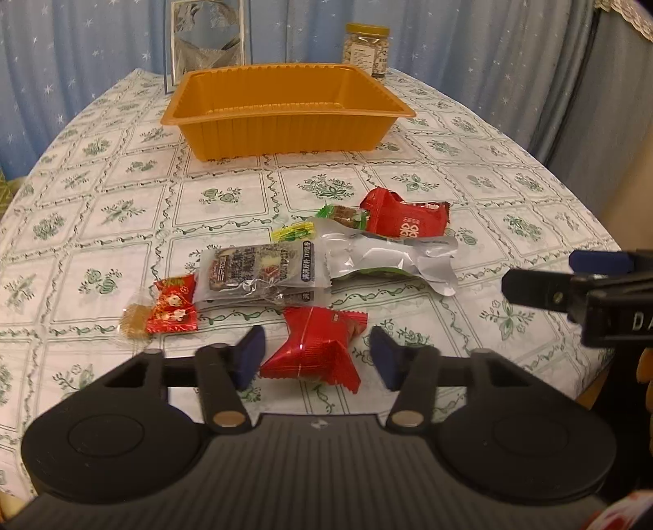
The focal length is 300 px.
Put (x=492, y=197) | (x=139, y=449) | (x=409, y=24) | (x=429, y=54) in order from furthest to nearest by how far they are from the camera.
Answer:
(x=429, y=54), (x=409, y=24), (x=492, y=197), (x=139, y=449)

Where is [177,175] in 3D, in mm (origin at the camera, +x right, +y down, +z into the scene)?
(-151, -87, 292)

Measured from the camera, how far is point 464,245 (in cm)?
24.8

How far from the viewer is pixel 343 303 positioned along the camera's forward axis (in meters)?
0.200

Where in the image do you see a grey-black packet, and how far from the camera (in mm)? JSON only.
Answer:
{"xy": [257, 271], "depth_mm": 183}

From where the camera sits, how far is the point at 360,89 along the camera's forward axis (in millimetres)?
398

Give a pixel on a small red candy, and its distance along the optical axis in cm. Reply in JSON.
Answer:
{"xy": [173, 312], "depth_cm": 16.8}

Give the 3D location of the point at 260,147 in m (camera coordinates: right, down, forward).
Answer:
(-0.063, -0.119, 0.310)

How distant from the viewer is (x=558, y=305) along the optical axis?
4.28 inches

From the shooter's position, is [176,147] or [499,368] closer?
[499,368]

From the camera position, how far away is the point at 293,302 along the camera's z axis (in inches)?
6.89

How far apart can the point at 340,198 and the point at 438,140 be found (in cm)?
23.6

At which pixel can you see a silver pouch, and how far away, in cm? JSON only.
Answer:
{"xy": [392, 257], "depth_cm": 20.1}

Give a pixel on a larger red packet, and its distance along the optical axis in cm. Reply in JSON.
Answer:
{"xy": [406, 220], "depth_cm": 22.5}

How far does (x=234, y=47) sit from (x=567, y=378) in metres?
0.681

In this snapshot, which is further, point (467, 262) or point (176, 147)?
point (176, 147)

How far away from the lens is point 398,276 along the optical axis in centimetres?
22.0

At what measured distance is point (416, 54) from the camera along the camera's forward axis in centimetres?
83.0

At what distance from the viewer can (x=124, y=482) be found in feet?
0.113

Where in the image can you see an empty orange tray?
(285,110)

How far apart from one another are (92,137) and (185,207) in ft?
0.980

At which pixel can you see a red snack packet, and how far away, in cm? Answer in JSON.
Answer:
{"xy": [314, 351], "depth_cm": 13.5}

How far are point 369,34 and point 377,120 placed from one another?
14.38 inches
